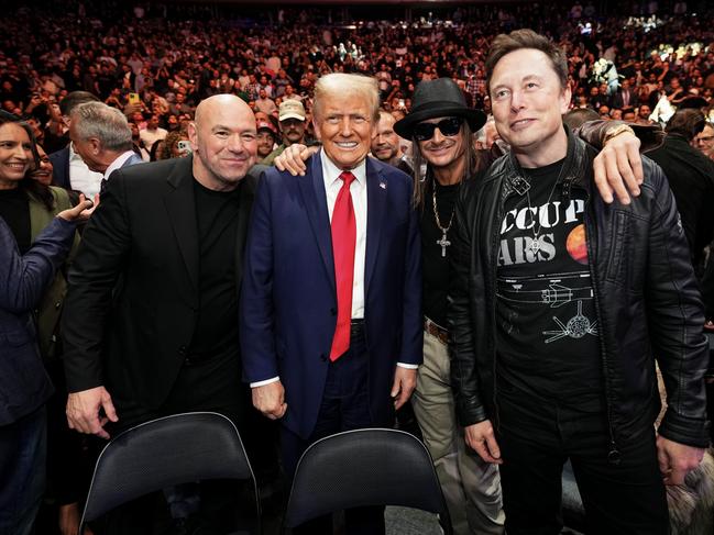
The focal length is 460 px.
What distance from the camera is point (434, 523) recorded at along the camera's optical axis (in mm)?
2445

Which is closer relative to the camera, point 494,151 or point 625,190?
point 625,190

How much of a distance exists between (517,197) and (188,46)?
68.8ft

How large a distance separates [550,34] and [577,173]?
2524 centimetres

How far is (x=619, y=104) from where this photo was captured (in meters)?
12.4

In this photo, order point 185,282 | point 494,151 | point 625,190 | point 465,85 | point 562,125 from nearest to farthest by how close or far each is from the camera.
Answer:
point 625,190
point 562,125
point 185,282
point 494,151
point 465,85

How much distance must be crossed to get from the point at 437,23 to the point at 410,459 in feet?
92.6

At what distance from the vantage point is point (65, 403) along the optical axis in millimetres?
2451

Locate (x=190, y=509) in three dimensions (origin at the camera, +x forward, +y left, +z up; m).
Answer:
(2.46, 0.89, -1.29)

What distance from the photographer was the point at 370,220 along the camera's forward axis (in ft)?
6.05

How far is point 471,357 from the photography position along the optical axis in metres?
1.71

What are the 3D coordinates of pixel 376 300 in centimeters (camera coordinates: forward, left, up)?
(186, -8, -13)

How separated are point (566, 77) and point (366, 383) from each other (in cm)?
136

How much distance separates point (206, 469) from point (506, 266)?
51.4 inches

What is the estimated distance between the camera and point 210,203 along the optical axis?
198cm

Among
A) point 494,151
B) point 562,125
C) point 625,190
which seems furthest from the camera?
point 494,151

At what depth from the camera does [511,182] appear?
159 centimetres

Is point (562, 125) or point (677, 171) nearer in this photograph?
point (562, 125)

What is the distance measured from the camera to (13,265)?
174 cm

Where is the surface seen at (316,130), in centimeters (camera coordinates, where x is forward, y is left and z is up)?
(189, 17, 57)

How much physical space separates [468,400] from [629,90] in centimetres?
1393

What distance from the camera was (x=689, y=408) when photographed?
1436 millimetres

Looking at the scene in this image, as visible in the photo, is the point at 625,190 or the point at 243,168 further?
the point at 243,168
